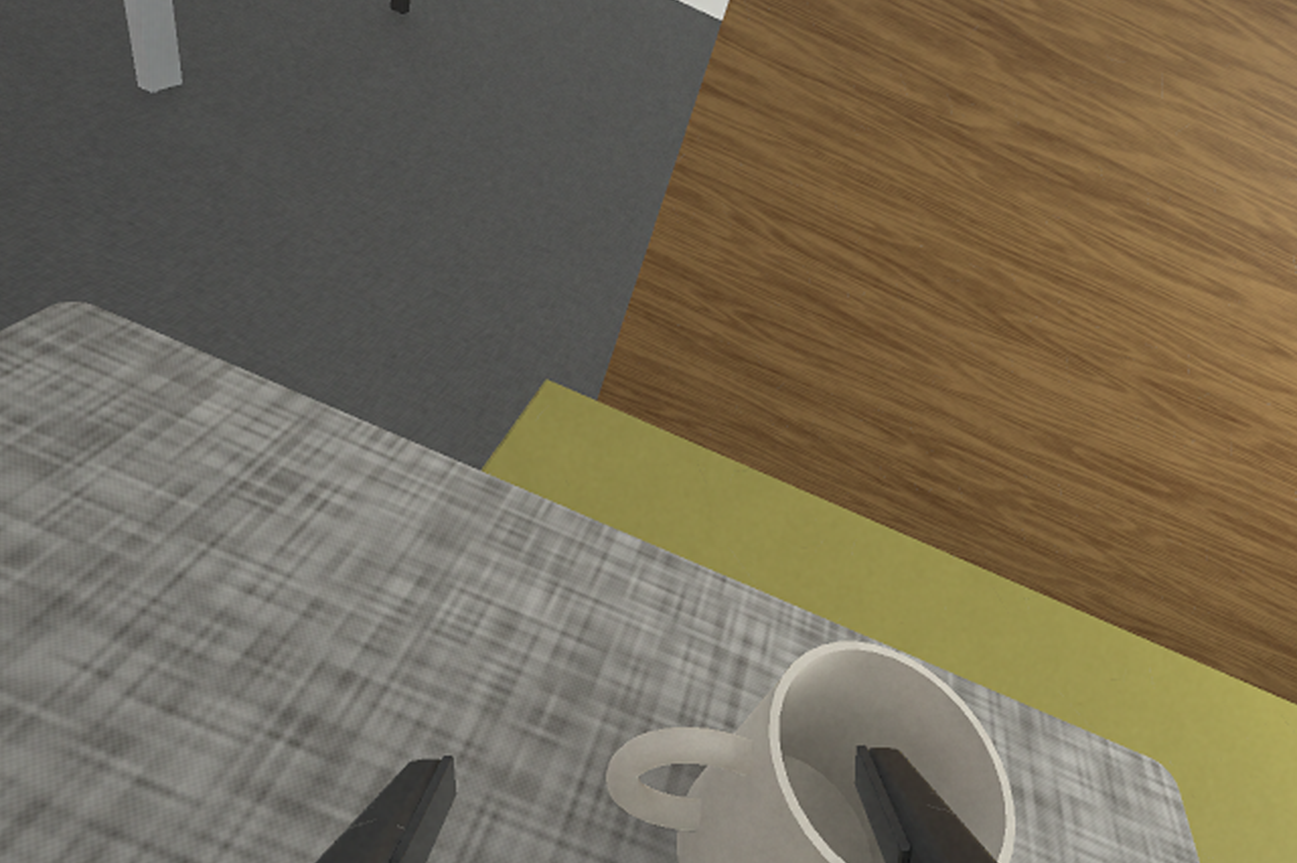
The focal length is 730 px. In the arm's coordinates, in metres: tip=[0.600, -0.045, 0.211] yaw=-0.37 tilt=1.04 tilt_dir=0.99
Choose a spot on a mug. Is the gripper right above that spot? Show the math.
Mug: at (760, 827)
Where the gripper would land if lowered straight down: below the picture
Gap right in the picture ≈ 0.056 m
Gap up in the picture ≈ 0.023 m
Picture right, in the arm's axes = (cos(yaw), sin(yaw)) = (cos(-0.37), sin(-0.37)) = (0.932, -0.362)
Picture up, in the arm's axes = (-sin(yaw), cos(yaw)) = (0.362, 0.932)
Move = gap right * picture right + gap up * picture up = 0.056 * (0.932, -0.362) + 0.023 * (0.362, 0.932) = (0.061, 0.001) m
Target = tip + move = (0.600, -0.045) + (0.061, 0.001) = (0.661, -0.044) m
Distance to move = sqrt(0.061^2 + 0.001^2) = 0.061 m
Lined up (within 0.02 m)? 0.061 >= 0.02, so no
